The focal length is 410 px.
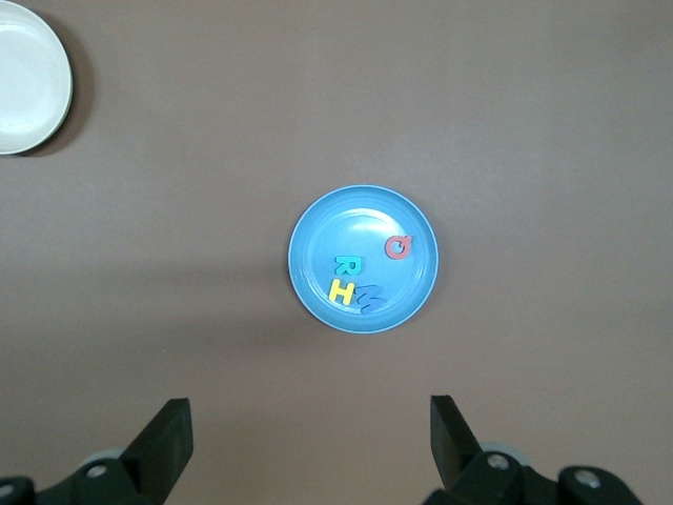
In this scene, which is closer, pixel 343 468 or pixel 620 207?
pixel 620 207

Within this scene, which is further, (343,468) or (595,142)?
(343,468)

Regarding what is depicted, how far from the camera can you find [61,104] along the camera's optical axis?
54.6cm

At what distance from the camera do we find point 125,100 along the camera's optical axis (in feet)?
1.821

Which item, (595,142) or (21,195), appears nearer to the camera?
(595,142)

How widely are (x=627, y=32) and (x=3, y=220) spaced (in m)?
0.886

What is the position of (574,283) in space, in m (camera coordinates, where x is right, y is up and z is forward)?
(0.322, -0.040, 0.552)

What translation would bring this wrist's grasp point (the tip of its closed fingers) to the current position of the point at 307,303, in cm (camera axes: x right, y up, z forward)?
(-3.1, -0.6, 38.3)

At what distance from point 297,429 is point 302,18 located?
1.865ft

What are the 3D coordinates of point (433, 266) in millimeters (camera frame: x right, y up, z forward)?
(125, -16, 537)

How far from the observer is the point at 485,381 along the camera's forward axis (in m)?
0.568

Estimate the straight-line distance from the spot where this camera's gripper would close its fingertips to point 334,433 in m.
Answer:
0.464

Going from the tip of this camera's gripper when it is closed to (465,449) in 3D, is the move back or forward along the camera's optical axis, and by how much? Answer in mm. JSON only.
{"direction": "back", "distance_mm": 50}

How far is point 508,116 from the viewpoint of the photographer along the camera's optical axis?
537 mm

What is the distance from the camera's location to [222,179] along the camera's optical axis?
0.559 m

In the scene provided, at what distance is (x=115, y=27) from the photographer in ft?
1.795

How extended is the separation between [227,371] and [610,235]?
562mm

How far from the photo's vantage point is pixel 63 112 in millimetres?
540

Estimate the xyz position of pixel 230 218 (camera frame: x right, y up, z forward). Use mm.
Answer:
(-149, 50, 563)

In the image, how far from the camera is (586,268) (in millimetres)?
549

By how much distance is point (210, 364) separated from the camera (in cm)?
58.1

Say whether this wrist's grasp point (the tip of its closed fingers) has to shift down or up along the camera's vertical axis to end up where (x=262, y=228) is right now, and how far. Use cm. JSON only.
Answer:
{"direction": "up", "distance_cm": 9.5}

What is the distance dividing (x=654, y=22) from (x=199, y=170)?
24.65 inches

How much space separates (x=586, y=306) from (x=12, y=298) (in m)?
0.814

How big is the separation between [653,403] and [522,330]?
211mm
